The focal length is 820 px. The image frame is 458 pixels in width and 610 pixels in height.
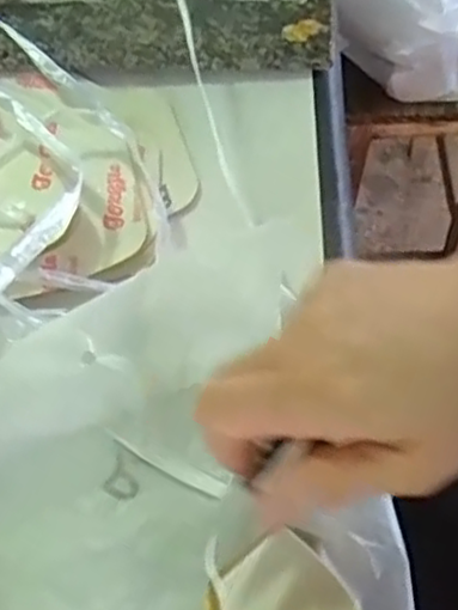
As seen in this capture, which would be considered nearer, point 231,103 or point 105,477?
point 105,477

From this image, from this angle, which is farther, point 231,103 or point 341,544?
point 231,103

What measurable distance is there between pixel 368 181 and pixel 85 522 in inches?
42.17

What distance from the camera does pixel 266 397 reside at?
10.74 inches

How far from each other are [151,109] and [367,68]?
0.326 meters

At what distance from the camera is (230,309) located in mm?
363

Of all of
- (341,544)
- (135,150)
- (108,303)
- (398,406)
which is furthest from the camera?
(135,150)

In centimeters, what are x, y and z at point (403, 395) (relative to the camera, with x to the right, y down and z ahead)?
(5.5, 2.8, 26.3)

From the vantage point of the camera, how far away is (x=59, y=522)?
0.344 metres

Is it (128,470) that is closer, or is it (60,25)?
(128,470)

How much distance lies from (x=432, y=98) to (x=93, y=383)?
519 mm

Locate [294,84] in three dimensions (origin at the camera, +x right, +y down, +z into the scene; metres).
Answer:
(0.038, -0.128, 0.466)

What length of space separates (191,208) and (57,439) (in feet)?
0.466

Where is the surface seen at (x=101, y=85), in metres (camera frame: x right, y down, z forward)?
(-0.075, -0.129, 0.472)

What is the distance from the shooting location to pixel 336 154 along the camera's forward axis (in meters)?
0.442

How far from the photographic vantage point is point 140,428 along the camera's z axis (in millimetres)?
350

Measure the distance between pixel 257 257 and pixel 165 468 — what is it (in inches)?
3.82

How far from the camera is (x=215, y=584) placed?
325 mm

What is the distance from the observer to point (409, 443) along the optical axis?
0.269 metres

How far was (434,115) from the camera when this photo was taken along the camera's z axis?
753mm

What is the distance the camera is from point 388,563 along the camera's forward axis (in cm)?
33.2

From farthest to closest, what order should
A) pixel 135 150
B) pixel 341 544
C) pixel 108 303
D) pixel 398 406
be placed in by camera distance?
pixel 135 150, pixel 108 303, pixel 341 544, pixel 398 406

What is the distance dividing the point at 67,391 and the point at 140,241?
0.307 ft
